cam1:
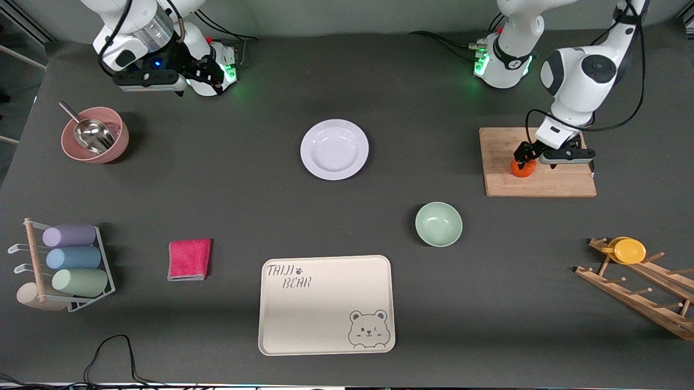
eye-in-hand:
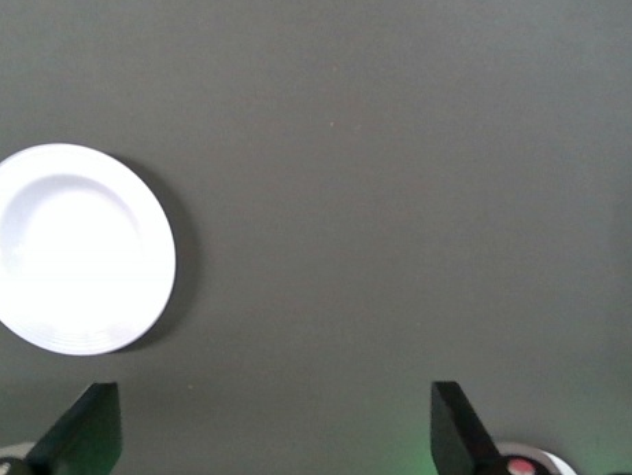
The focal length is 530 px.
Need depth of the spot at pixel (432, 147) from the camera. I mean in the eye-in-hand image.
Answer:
524 mm
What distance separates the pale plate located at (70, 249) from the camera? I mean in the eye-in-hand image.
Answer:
556 mm
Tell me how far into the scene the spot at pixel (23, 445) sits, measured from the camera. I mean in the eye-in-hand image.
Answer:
621 mm
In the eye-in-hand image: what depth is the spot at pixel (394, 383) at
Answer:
584 mm
